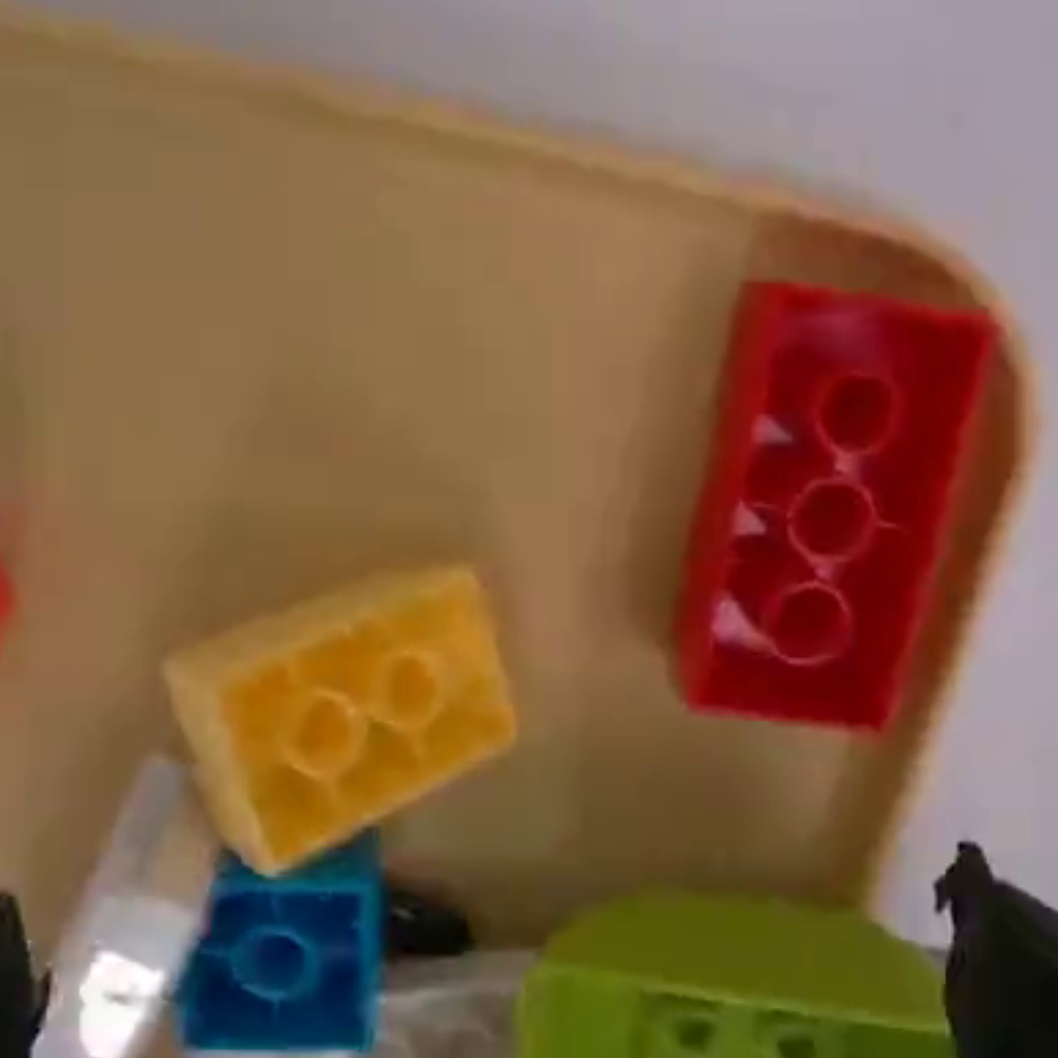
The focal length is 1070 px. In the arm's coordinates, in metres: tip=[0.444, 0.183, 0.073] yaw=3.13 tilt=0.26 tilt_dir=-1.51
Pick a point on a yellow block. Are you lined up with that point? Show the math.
Yellow block: pixel (341, 708)
Going straight down, the gripper lands at: (500, 663)
Gap right in the picture ≈ -0.024 m
Gap up in the picture ≈ -0.003 m
Picture right, in the arm's axes = (cos(yaw), sin(yaw)) = (cos(3.13), sin(3.13)) = (-1.000, 0.012)
Picture up, in the arm's axes = (-sin(yaw), cos(yaw)) = (-0.012, -1.000)
Move = gap right · picture right + gap up · picture up = -0.024 · (-1.000, 0.012) + (-0.003) · (-0.012, -1.000) = (0.024, 0.003) m
New position = tip + move = (0.444, 0.183) + (0.024, 0.003) = (0.468, 0.186) m
Length of the move = √(0.024² + 0.003²) = 0.024 m
Lined up (within 0.02 m)? 0.024 ≥ 0.02, so no
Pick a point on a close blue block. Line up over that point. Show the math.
Close blue block: pixel (283, 955)
Going straight down, the gripper lands at: (500, 663)
Gap right in the picture ≈ -0.035 m
Gap up in the picture ≈ -0.045 m
Picture right, in the arm's axes = (cos(yaw), sin(yaw)) = (cos(3.13), sin(3.13)) = (-1.000, 0.012)
Picture up, in the arm's axes = (-sin(yaw), cos(yaw)) = (-0.012, -1.000)
Move = gap right · picture right + gap up · picture up = -0.035 · (-1.000, 0.012) + (-0.045) · (-0.012, -1.000) = (0.036, 0.045) m
New position = tip + move = (0.444, 0.183) + (0.036, 0.045) = (0.480, 0.228) m
Length of the move = √(0.036² + 0.045²) = 0.058 m
Lined up before the move (within 0.02 m)? 0.058 ≥ 0.02, so no
